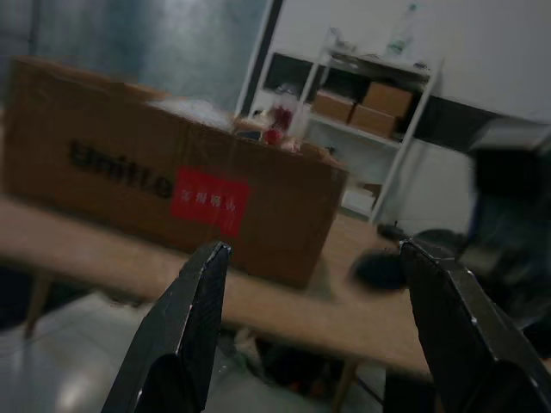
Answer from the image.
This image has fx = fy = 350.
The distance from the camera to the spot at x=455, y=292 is 7.8 cm.
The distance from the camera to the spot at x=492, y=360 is 6.5 cm.
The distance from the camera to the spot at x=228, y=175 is 46.7 cm.
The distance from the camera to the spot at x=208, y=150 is 45.9 cm.
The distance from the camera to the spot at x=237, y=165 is 46.3 cm.
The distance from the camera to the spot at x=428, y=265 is 8.7 cm.
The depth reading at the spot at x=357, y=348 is 44.8 cm.
